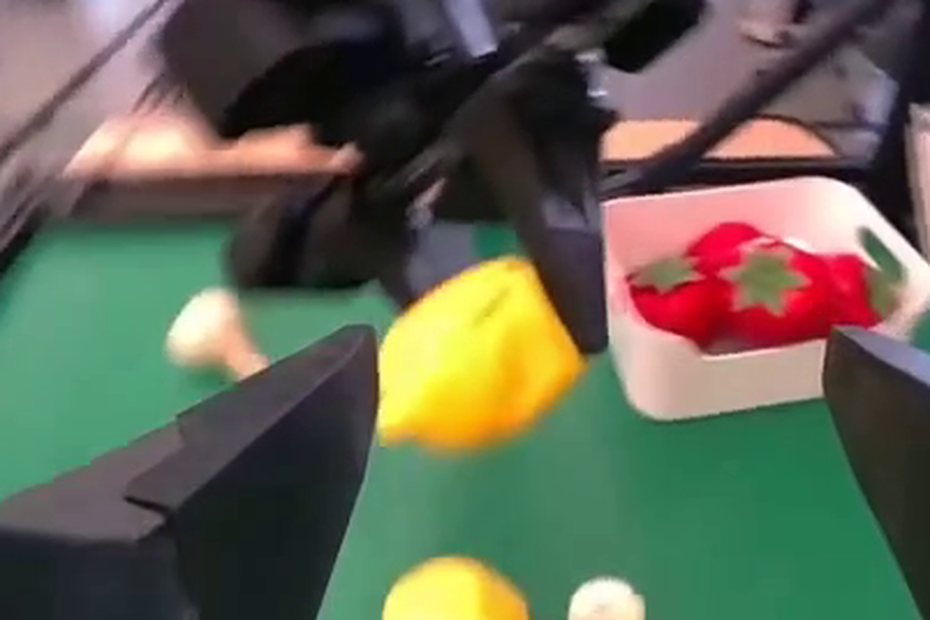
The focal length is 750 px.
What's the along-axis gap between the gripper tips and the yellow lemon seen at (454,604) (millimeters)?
159 millimeters.

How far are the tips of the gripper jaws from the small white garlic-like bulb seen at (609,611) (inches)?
11.0 inches.

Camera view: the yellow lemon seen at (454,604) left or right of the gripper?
Left.

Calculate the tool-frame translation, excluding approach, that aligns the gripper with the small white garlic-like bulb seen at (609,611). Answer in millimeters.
Right by 21 millimeters and down by 223 millimeters.

